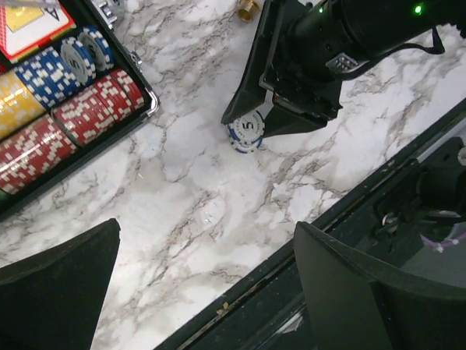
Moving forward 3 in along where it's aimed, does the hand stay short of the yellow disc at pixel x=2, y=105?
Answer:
Yes
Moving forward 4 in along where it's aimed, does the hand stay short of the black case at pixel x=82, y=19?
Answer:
Yes
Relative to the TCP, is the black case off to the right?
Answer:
No
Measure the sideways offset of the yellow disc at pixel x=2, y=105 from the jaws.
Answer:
Left: 6.6 in
